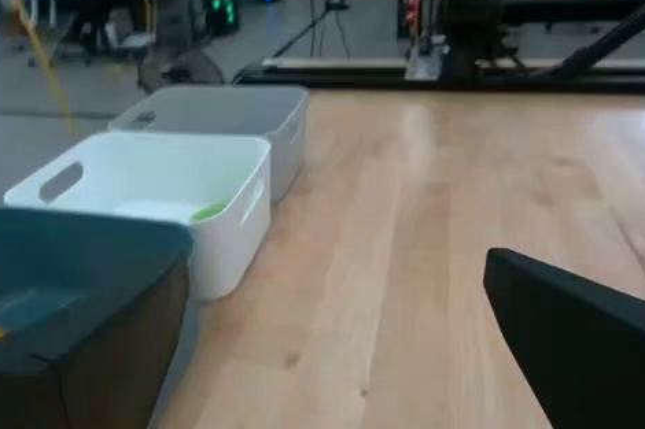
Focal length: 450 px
**Which way should I jog the tool to line it up with the teal bin at 66,280, left or right? Reply in plain English.**
Measured against the claw, the teal bin at 66,280 lies left.

**Do you need to move left to be aligned with the white bin at 155,176? (yes/no)**
Yes.

**In the wrist camera's image, what's the vertical gap between the teal bin at 66,280 and the gripper's pointing direction? No need to be exact. Reply in plain English.**
The gripper's vertical error to the teal bin at 66,280, expressed in its own frame, is 135 mm down.

**How much reach is still needed along the approach axis to get level with the white bin at 155,176? No need to be exact. Reply in plain English.**
The remaining forward travel before the fingers are even with the white bin at 155,176 is 334 mm.

